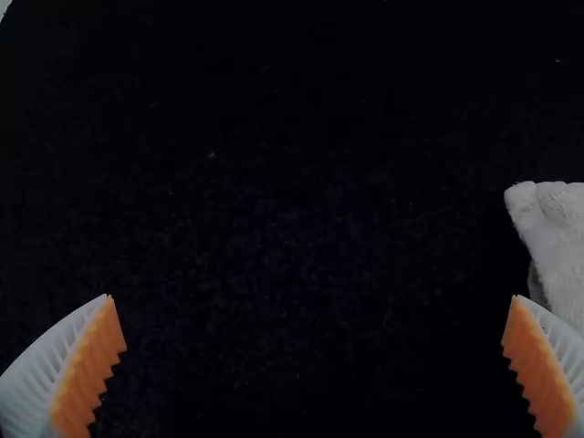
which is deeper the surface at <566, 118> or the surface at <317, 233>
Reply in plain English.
The surface at <566, 118> is the more distant one.

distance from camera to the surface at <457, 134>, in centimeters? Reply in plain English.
Looks like 19.0 cm.

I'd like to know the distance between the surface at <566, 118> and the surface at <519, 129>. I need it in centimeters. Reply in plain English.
Somewhere around 2.9 cm.

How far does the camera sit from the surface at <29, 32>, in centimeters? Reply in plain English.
I'd estimate 22.8 cm.

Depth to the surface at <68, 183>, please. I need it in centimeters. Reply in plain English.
Roughly 17.7 cm from the viewpoint.

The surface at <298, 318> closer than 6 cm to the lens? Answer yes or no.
No

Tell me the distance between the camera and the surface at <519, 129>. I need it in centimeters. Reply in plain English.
About 19.3 cm.

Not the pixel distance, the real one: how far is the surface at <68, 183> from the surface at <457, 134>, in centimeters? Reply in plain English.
Roughly 15.6 cm.

